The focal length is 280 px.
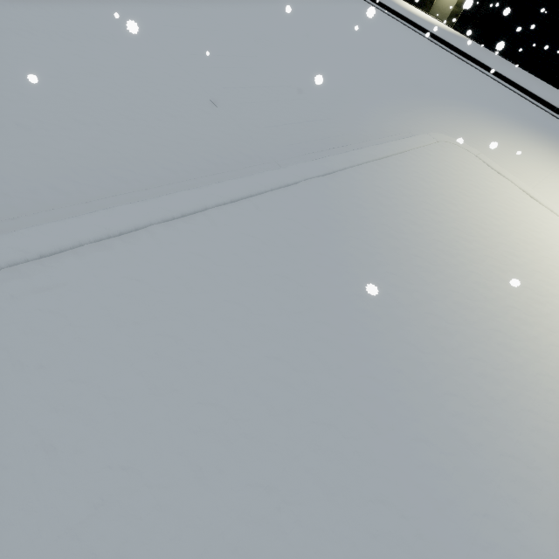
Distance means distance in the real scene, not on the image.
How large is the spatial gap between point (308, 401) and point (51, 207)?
329 centimetres

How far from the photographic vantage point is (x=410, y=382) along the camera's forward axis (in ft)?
8.83

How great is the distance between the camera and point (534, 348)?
3.42 meters

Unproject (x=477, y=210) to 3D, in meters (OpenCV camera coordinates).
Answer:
(3.56, -1.24, 5.04)

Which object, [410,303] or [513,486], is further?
[410,303]

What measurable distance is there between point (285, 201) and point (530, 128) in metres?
12.5

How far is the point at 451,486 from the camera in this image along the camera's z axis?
7.36 feet

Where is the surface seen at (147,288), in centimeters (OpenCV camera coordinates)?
(-118, 8, 249)

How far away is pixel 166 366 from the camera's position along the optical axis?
216 cm

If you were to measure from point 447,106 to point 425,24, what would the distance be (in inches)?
473

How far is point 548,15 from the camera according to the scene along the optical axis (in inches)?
649

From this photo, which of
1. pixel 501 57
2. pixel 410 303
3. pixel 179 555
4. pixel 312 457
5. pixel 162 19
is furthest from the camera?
pixel 501 57

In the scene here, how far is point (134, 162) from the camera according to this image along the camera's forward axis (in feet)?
12.2

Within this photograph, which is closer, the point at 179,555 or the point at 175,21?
the point at 179,555

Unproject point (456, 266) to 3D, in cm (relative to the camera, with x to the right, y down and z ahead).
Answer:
(248, -18, 392)

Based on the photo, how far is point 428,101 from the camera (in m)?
8.88

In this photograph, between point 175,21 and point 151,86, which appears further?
point 175,21

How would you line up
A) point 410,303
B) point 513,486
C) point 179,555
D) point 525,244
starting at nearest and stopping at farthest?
point 179,555 < point 513,486 < point 410,303 < point 525,244

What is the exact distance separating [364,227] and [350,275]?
953 mm

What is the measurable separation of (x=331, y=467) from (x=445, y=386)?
146 centimetres

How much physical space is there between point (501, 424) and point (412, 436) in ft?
3.43

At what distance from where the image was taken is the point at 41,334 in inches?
81.0

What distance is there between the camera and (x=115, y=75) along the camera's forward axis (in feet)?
15.6
